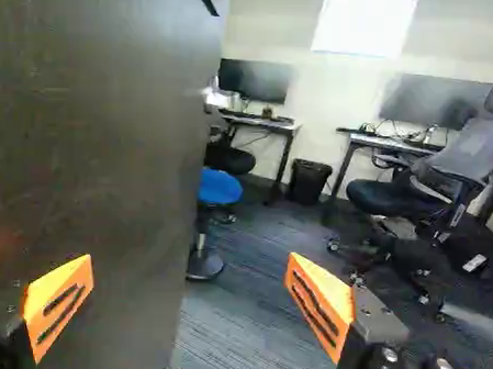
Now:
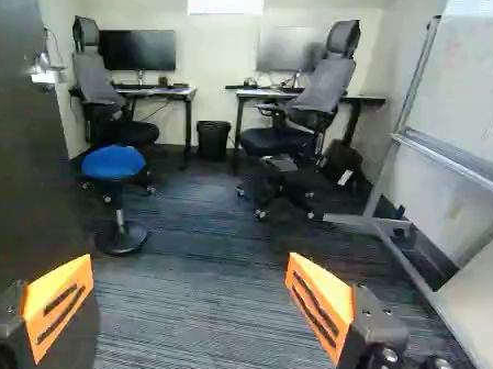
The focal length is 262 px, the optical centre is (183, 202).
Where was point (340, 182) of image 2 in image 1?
[467, 268]
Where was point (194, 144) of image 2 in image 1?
[286, 182]
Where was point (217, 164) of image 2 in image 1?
[307, 208]
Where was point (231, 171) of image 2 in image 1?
[322, 220]
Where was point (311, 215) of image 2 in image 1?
[424, 300]
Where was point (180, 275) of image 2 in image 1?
[252, 324]
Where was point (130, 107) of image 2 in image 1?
[230, 132]
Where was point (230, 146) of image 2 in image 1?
[325, 192]
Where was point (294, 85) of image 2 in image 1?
[424, 140]
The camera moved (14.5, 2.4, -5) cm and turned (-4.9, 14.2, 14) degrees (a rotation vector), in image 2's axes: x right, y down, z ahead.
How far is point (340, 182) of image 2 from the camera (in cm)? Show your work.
Same point in image 1: (467, 268)
Lens distortion: too large to triangulate
Estimated depth ≈ 236.4 cm
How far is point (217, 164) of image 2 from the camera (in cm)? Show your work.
Same point in image 1: (307, 208)
Lens distortion: small
With the camera's turn undone = (307, 208) rotated by (4.9, -14.2, -14) degrees = (231, 166)
Parallax in x = 231 - 217 = 14 px
Pixels from centre = 231 - 183 = 48 px
Depth = (focal length * move right - pixels from centre * move ahead) / parallax = (262 * 14.5 - 48 * (-5)) / 14 = (3799 - (-240)) / 14 = 4039 / 14 = 288.5 cm
